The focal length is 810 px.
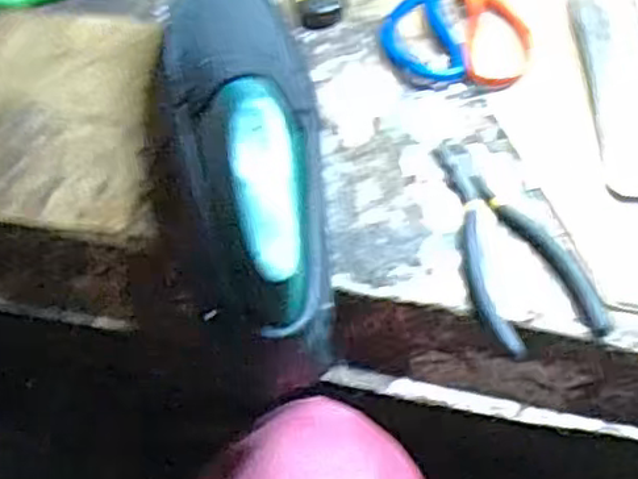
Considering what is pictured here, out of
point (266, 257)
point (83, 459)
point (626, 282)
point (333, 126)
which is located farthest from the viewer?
point (83, 459)

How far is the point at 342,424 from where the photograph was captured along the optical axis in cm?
44.3

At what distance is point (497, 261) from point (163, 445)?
595mm

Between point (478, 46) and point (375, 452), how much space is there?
296 mm

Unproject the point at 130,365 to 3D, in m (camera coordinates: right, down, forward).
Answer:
(-0.220, 0.147, 0.937)

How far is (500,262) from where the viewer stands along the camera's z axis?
477mm

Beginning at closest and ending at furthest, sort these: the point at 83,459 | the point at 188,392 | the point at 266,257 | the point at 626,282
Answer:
the point at 266,257, the point at 626,282, the point at 83,459, the point at 188,392

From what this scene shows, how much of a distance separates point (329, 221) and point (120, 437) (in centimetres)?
54.8

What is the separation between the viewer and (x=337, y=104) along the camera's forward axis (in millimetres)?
540

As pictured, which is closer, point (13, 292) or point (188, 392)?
point (13, 292)

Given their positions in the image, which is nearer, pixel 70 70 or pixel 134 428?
pixel 70 70

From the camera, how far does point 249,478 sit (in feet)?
1.374

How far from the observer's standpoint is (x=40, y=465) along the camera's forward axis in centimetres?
85.0

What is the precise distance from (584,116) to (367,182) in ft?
0.513

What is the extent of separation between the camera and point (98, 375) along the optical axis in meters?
0.906

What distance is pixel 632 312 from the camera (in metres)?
0.465

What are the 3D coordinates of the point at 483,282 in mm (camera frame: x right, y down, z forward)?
(94, 24, 465)

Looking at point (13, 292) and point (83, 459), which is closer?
point (13, 292)

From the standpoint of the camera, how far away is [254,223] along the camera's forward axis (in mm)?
373

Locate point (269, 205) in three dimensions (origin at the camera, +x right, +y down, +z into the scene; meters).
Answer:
(-0.024, -0.016, 0.380)

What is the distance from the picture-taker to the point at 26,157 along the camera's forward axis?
497mm

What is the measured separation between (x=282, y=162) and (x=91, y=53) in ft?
0.708

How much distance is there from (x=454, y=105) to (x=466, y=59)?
1.53 inches
